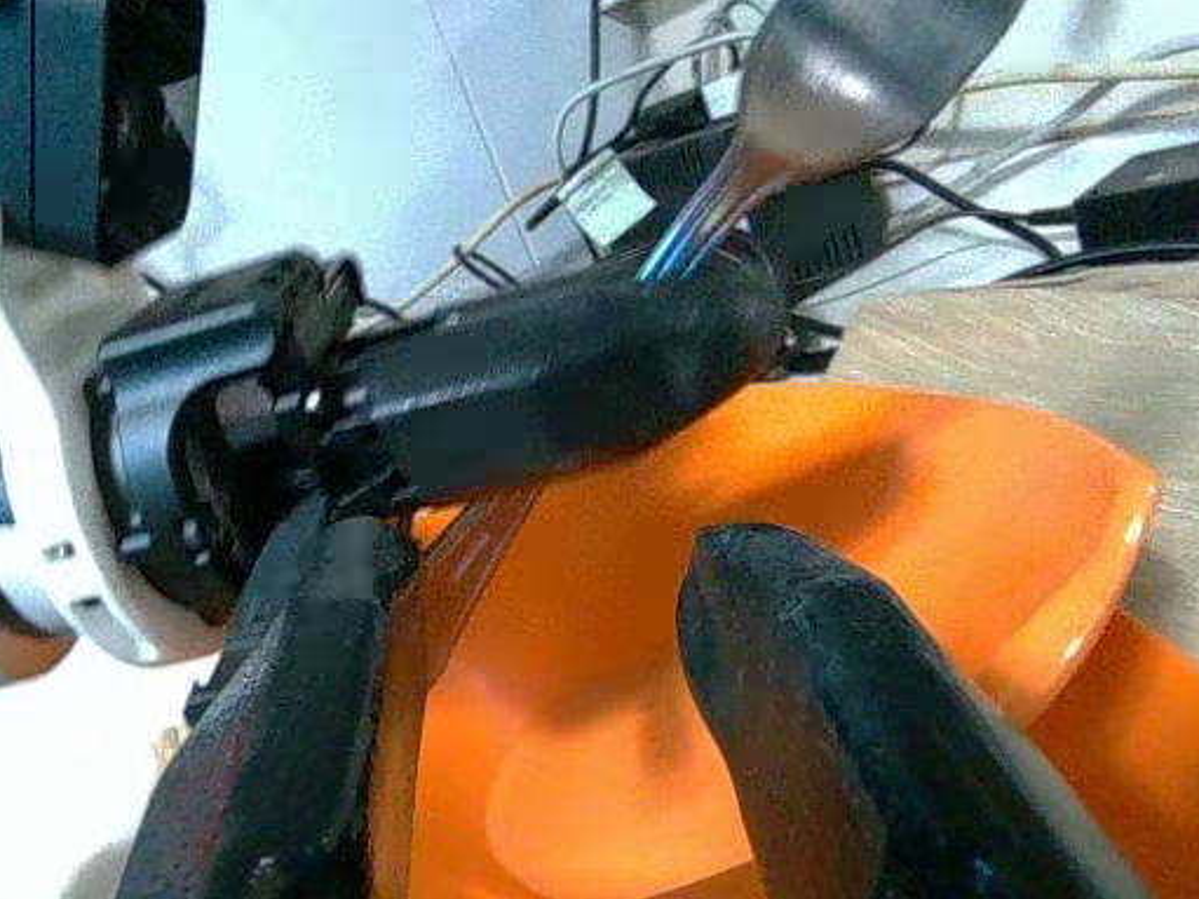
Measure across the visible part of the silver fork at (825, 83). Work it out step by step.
Actual size ≈ 2.5 cm
Edges: (759, 38), (908, 140)
Apparent size = sqrt((908 - 759)^2 + (140 - 38)^2) = 181 px
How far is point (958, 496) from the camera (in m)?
0.196
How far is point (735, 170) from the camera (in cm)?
13.4
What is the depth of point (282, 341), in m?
0.138
